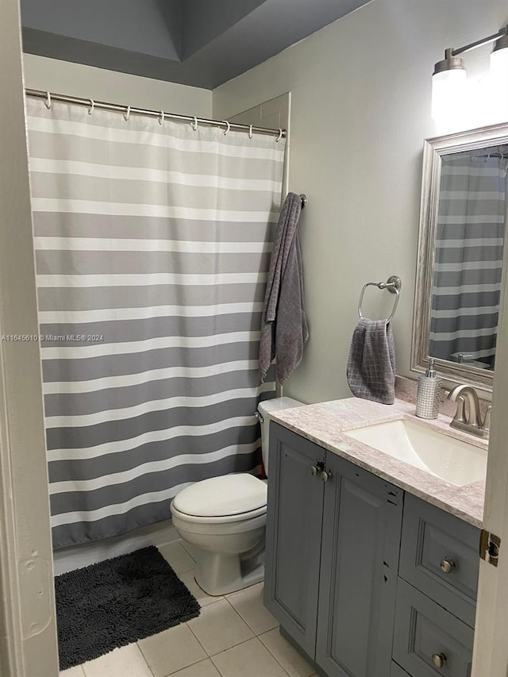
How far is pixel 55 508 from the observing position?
7.39 ft

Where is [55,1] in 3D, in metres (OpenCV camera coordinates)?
(-0.83, -1.41, 2.24)

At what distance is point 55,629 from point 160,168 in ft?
6.53

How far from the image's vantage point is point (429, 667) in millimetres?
1330

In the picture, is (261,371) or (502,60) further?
(261,371)

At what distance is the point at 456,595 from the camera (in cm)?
125

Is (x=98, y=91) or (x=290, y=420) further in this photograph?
(x=98, y=91)

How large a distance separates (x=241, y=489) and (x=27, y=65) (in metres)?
2.16

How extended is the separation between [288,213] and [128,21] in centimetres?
114

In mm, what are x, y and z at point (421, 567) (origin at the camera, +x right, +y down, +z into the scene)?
(422, 575, 1341)

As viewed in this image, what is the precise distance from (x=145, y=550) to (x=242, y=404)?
0.83 meters

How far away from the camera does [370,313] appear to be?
7.02 feet

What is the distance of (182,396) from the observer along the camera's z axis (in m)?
2.49

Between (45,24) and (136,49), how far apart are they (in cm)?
40

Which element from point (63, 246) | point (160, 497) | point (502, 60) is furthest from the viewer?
point (160, 497)

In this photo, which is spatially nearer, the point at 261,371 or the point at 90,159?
the point at 90,159

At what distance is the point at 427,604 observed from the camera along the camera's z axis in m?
1.33

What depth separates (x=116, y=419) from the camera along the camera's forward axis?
2.32 m

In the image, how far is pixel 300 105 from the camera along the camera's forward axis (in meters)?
2.40

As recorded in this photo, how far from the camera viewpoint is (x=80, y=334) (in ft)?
7.16

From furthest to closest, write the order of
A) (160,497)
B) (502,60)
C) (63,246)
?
1. (160,497)
2. (63,246)
3. (502,60)

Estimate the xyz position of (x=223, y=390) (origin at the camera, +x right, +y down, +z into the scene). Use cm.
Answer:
(-15, 25, 258)

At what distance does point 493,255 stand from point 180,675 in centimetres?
174
